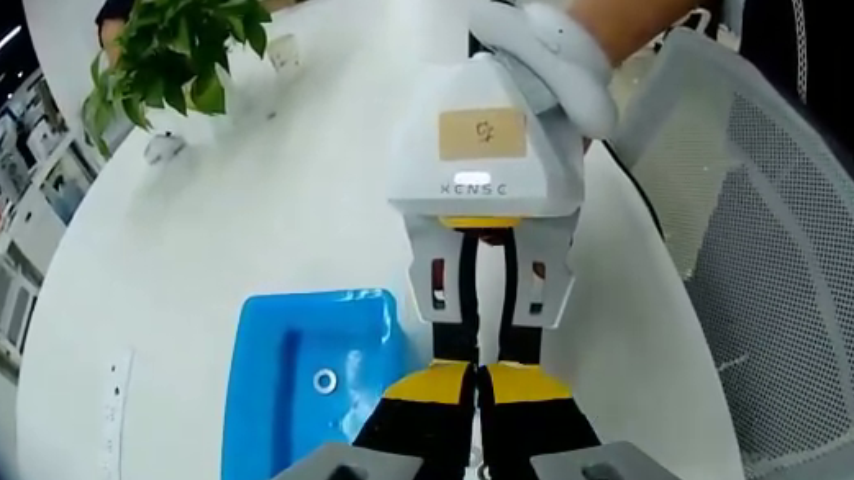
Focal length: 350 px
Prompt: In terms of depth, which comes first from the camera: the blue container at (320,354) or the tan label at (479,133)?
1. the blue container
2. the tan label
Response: 2.

